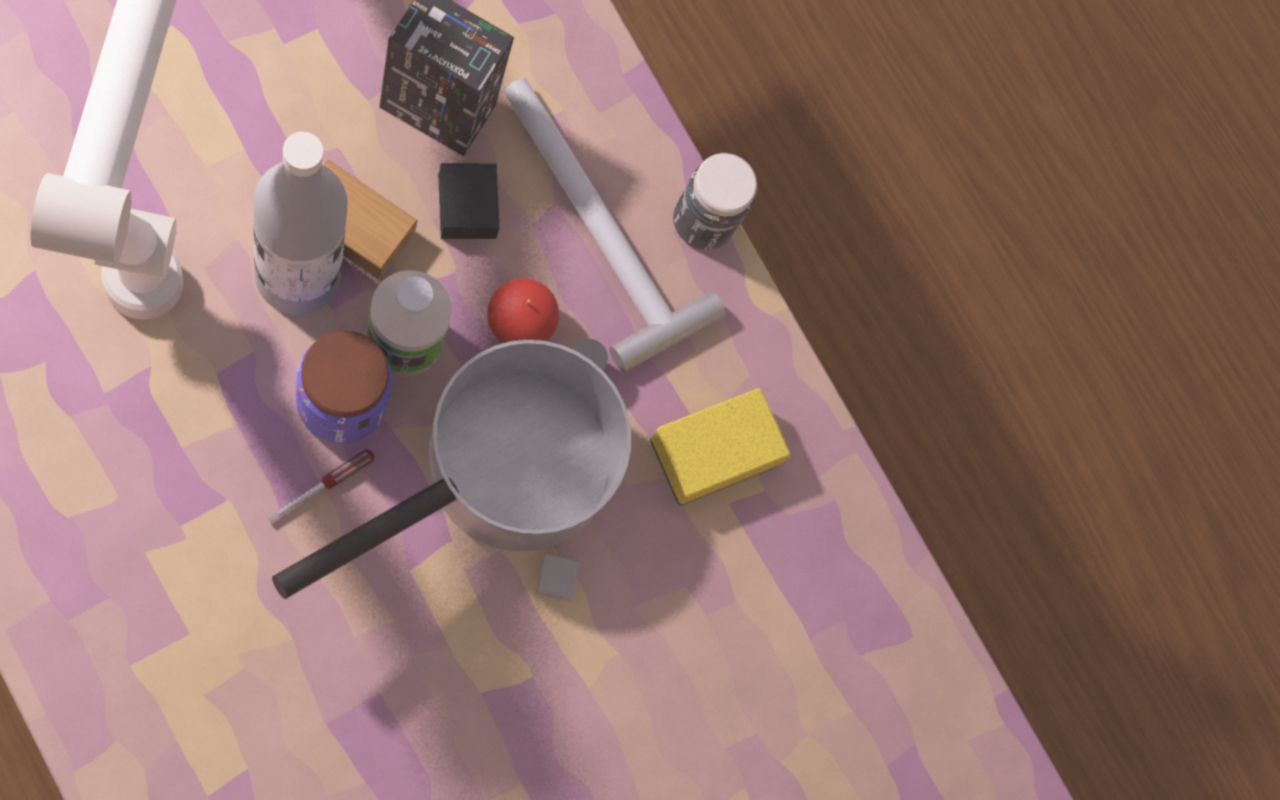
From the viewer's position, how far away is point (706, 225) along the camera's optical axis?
1838 millimetres

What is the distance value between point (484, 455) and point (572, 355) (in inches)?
5.11

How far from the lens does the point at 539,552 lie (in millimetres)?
1801

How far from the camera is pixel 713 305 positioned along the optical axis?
1.861 meters

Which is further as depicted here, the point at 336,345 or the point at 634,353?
the point at 634,353

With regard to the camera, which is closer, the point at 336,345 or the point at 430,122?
the point at 336,345

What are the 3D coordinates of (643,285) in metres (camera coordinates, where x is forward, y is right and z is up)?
(1.855, 0.003, 0.105)

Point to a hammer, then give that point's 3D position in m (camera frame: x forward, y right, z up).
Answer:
[612, 243], at (1.861, -0.025, 0.144)

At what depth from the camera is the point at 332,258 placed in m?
1.707

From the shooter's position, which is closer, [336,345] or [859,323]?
[336,345]

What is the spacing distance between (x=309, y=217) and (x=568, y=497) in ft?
1.197

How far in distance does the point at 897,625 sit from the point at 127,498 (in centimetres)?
69.2

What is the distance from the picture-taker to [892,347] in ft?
8.719

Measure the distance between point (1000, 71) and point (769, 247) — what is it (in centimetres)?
43.1

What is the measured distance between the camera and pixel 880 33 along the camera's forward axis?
9.098ft

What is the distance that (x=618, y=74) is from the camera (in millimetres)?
1933

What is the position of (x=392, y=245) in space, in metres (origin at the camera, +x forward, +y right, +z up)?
(1.814, -0.221, 0.138)

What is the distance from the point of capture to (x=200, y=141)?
1.843 m
